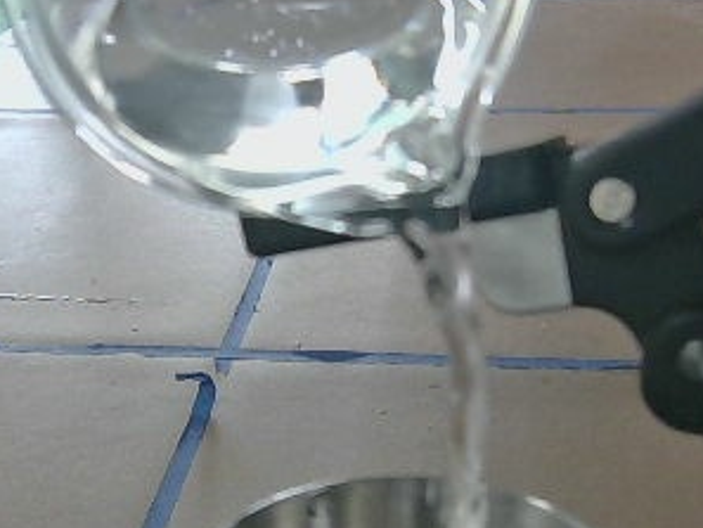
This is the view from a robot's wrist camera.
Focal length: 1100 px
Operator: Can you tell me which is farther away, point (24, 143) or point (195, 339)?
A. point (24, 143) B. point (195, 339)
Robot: A. point (24, 143)
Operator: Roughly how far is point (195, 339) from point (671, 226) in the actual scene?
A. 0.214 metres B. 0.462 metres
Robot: B. 0.462 metres
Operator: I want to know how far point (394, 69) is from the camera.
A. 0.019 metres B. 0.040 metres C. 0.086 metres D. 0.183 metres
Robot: D. 0.183 metres
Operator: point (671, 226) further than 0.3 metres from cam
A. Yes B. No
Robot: B. No
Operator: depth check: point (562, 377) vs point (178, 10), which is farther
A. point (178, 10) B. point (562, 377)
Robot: B. point (562, 377)
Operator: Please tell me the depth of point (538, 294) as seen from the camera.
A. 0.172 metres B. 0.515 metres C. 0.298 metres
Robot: A. 0.172 metres
